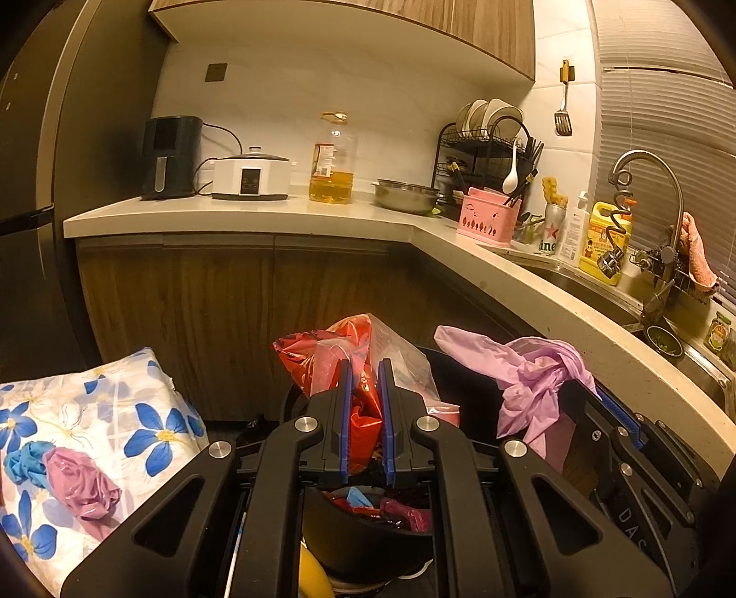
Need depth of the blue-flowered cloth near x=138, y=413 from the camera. About 229 millimetres from the camera.
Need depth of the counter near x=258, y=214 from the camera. About 589 millimetres from the camera.
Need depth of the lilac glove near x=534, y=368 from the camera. About 137 millimetres from the camera.
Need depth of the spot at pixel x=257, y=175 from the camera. About 758 millimetres from the camera.
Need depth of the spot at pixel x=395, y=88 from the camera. About 1003 millimetres from the camera.
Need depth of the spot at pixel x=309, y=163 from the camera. About 1062 millimetres from the camera.
